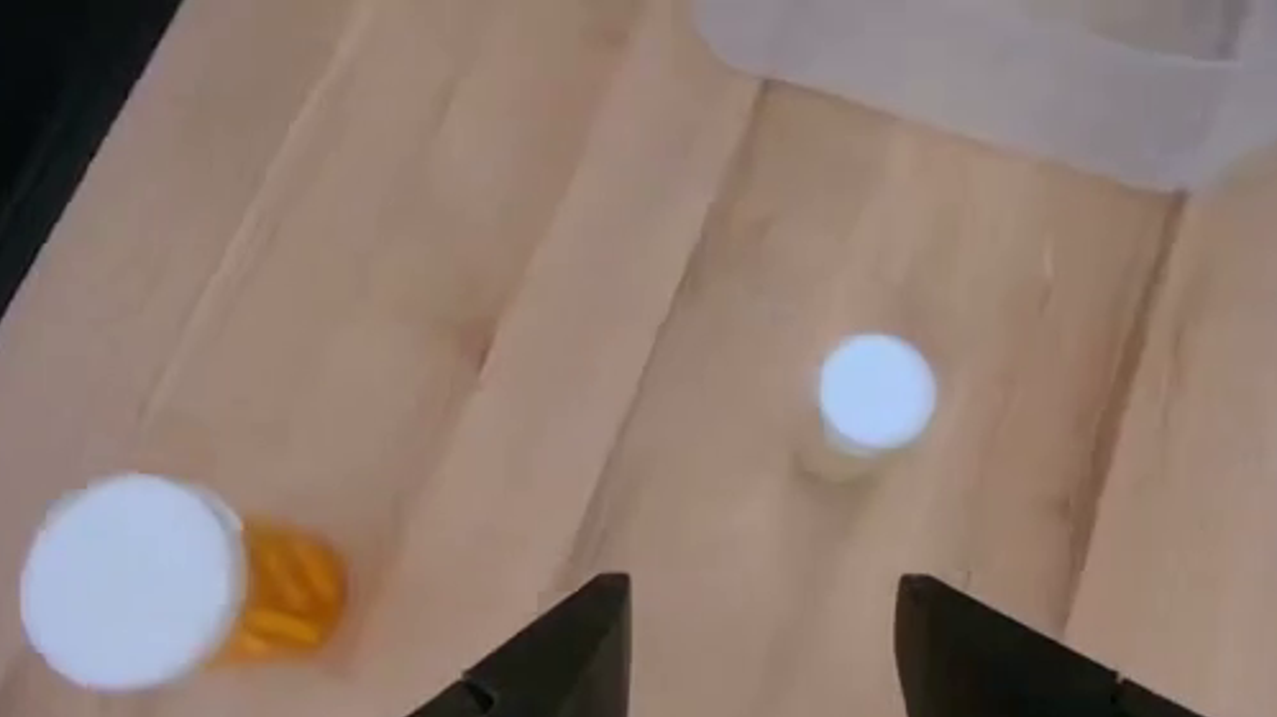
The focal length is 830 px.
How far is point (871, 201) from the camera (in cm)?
26.1
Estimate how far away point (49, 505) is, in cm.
24.8
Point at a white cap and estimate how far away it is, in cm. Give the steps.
Location: (134, 564)
Edges: (99, 687), (168, 481)
Size in the image = √((168 - 99)² + (687 - 481)²) = 217 px
Physical size ≈ 4.5 cm
Depth = focal length · physical size / size in the image = 830 · 4.5 / 217 = 17.2 cm
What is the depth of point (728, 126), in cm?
26.7
